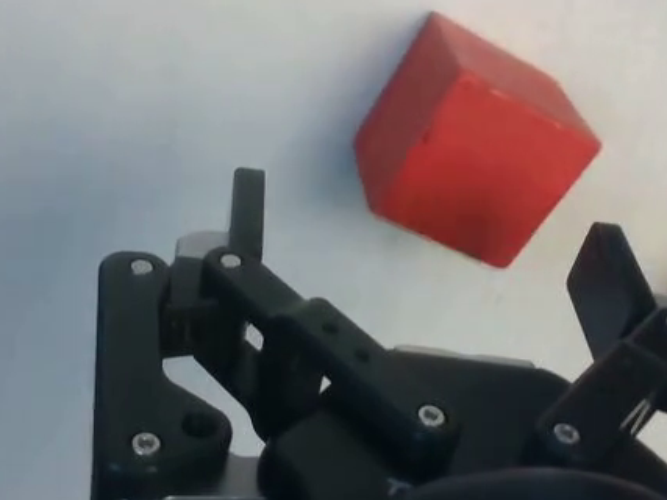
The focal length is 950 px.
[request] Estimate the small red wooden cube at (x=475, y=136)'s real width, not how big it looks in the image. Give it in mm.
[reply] 67 mm
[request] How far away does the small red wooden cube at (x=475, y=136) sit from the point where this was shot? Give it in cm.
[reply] 26.5 cm
